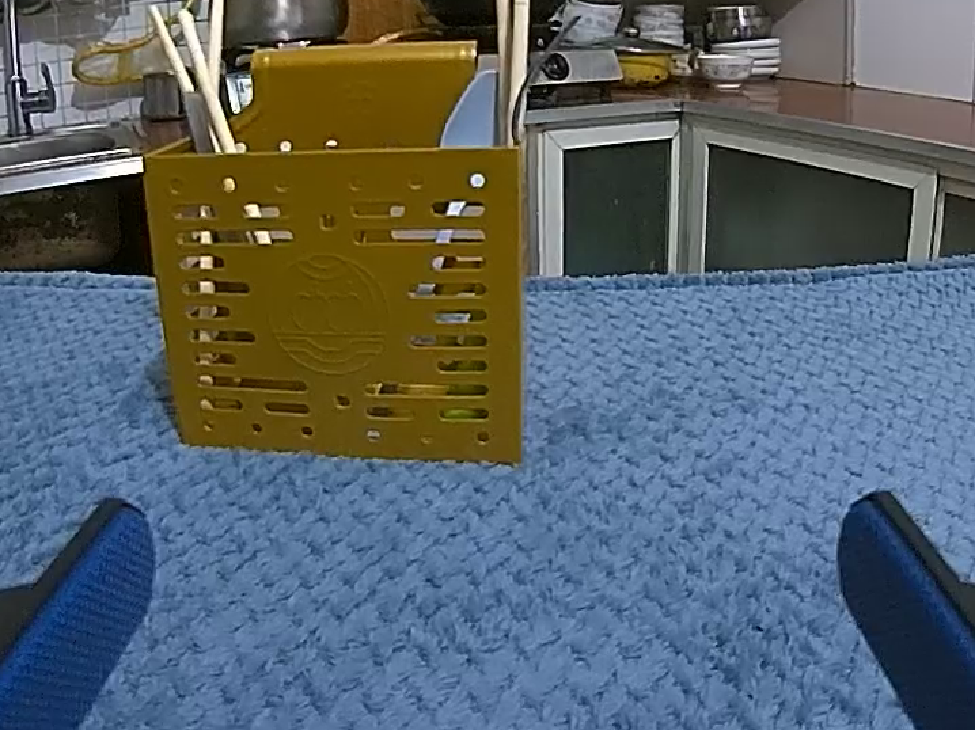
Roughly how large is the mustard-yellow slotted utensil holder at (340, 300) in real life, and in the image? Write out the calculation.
True size ≈ 18.1 cm
Edge pixels: (336, 46), (336, 453)
Apparent size = 453 - 46 = 407 px
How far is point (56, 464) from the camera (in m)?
0.323
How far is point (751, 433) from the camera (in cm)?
35.0
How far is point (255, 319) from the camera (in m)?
0.328
